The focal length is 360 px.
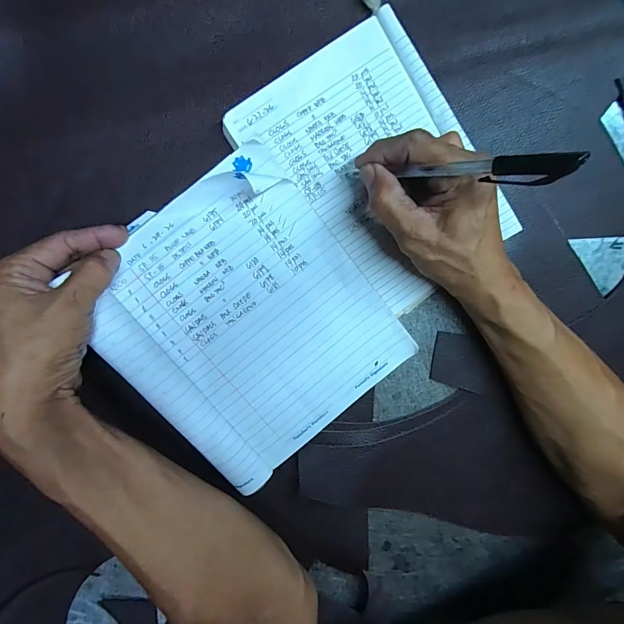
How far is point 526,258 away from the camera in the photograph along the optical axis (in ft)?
1.027

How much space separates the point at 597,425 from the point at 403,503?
0.164 metres

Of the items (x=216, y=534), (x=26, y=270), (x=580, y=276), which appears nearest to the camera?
(x=26, y=270)

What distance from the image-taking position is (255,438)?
0.941 feet

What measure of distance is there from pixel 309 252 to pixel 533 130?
21.3 centimetres

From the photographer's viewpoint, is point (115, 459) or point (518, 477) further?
point (518, 477)

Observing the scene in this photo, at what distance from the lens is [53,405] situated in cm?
21.2

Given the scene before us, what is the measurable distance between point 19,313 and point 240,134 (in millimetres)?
185

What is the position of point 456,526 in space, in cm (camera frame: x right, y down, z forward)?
(13.3, 19.9, 33.3)

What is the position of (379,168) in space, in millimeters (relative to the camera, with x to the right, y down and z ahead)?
(45, -95, 240)

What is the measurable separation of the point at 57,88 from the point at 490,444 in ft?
1.457

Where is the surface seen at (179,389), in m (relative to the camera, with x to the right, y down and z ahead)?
(-0.099, 0.057, 0.266)

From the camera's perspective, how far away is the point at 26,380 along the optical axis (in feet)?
0.655

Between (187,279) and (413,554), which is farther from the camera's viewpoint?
(413,554)

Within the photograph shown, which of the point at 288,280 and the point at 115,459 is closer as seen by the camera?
the point at 115,459

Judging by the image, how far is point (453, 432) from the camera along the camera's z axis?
1.039 feet

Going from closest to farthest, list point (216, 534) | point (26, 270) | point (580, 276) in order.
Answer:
point (26, 270), point (216, 534), point (580, 276)

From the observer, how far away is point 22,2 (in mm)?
244

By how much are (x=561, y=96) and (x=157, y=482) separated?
0.429 m

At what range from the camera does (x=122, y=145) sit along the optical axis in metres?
0.272

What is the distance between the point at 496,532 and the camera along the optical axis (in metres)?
0.341

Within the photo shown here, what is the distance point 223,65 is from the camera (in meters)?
0.269

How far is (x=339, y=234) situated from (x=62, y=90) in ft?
0.742
